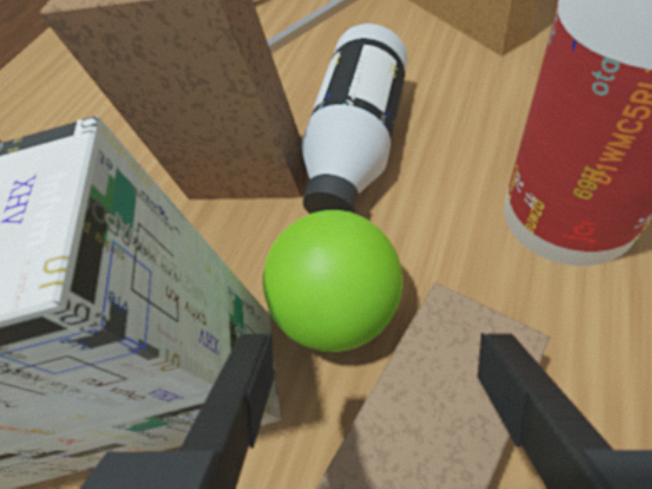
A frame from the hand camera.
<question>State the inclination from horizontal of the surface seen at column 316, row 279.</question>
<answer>roughly 24°</answer>
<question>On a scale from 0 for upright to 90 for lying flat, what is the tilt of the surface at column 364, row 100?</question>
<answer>roughly 63°</answer>
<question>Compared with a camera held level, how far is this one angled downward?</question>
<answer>roughly 56°</answer>
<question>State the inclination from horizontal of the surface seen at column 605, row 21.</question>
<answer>roughly 90°</answer>
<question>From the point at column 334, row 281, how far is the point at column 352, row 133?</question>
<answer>roughly 9.8 centimeters</answer>
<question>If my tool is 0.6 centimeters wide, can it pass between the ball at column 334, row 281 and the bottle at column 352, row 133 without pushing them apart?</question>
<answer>yep</answer>
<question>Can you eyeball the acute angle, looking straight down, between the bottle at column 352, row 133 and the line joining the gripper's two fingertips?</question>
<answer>roughly 77°</answer>
